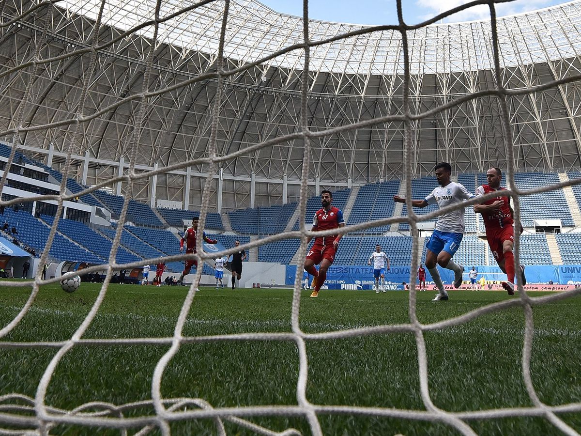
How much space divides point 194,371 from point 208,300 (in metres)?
6.20

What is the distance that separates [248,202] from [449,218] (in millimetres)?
33646

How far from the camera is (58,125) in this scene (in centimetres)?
314

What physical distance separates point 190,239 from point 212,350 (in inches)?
354

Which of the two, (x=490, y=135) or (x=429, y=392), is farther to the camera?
(x=490, y=135)

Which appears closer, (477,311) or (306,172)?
(477,311)

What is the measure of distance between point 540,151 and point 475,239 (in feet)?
34.8

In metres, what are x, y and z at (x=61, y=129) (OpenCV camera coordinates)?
(-16.76, -6.50, 32.72)

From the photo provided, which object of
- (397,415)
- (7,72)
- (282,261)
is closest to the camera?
(397,415)

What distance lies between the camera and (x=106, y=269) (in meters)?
2.30

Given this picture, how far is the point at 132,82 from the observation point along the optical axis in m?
31.0

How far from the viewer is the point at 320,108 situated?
3594 cm

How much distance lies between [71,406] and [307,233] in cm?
113

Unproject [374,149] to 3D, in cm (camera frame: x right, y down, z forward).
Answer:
(717, -582, 3800)

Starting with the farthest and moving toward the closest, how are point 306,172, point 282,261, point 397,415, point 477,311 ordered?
point 282,261
point 306,172
point 477,311
point 397,415

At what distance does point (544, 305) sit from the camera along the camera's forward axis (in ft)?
22.4

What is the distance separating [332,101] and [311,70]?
17.2 feet

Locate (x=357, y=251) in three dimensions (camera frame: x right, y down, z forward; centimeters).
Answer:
(490, 244, 3294)

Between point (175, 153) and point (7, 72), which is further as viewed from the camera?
point (175, 153)

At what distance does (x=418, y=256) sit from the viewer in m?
1.91

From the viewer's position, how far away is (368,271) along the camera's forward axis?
27.7 meters

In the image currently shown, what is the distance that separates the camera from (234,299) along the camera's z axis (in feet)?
29.9

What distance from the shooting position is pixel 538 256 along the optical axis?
93.6 feet
